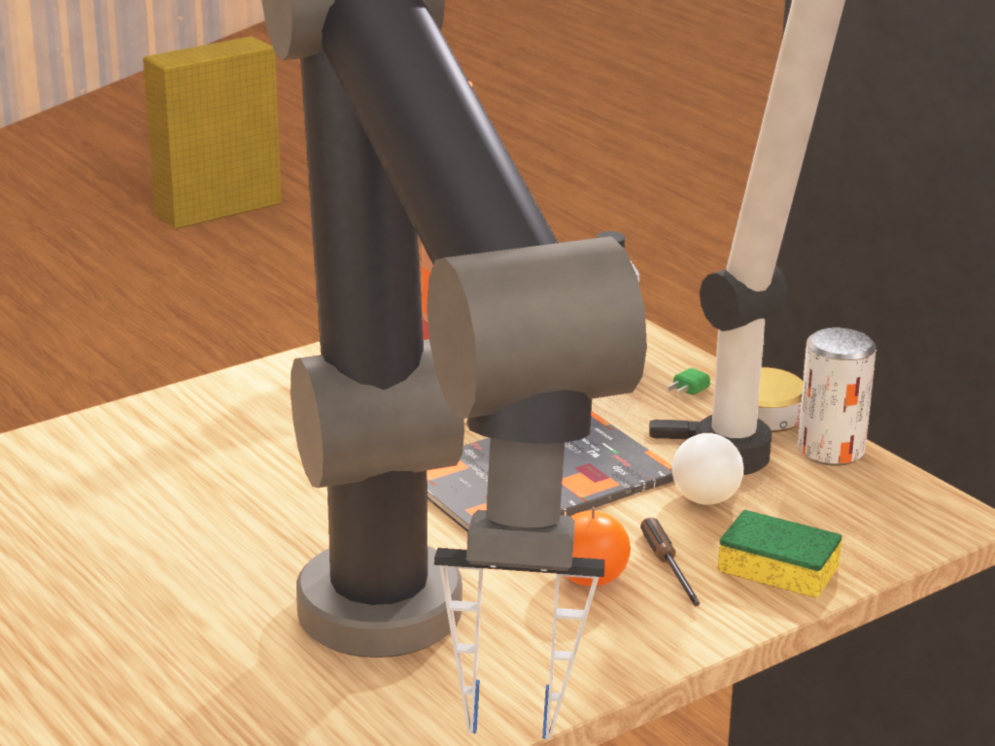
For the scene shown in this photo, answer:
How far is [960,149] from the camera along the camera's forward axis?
2240 mm

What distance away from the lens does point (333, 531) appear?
1.628 metres

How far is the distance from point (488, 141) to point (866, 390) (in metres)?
0.675

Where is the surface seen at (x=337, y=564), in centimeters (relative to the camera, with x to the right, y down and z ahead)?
(-13.3, 16.0, 163.8)

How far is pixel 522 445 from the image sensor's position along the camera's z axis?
1.298 metres

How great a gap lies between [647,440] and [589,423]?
0.664 metres

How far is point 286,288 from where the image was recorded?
4585 millimetres

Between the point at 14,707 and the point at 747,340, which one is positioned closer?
the point at 14,707

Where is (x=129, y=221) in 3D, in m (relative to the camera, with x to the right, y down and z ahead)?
(-0.922, -0.379, 4.935)

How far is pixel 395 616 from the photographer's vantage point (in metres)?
1.622

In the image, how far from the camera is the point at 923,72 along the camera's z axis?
225.6cm

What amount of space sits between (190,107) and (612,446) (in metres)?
3.061

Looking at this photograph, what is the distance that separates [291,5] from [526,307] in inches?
13.00

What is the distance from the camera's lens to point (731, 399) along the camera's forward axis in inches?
74.21

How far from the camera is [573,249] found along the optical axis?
129.2cm

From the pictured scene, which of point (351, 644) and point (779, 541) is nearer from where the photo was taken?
point (351, 644)

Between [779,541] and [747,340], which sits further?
[747,340]
